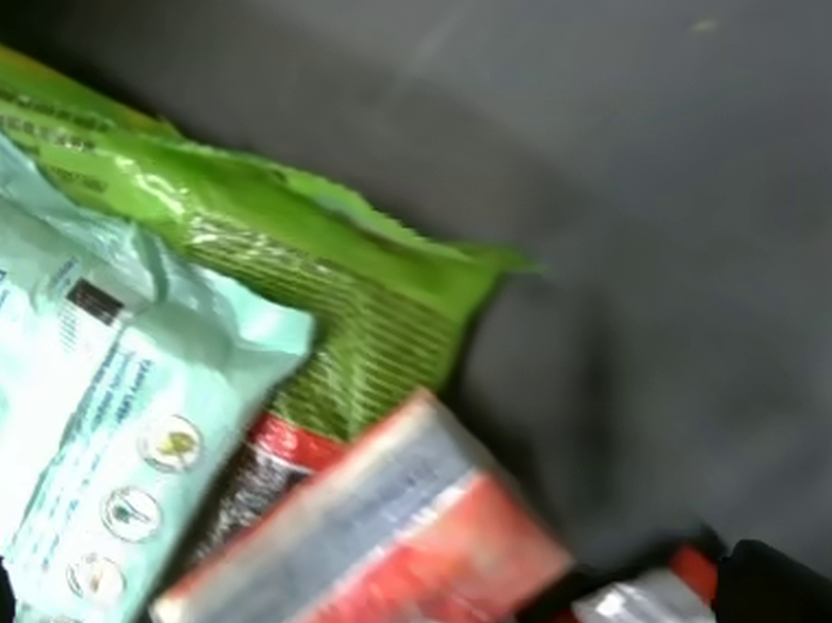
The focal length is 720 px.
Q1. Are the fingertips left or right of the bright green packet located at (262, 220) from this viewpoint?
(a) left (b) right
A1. b

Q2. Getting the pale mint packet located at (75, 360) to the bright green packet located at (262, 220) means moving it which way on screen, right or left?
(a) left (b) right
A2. b

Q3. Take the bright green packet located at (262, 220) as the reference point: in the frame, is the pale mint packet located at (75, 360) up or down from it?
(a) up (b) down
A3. b

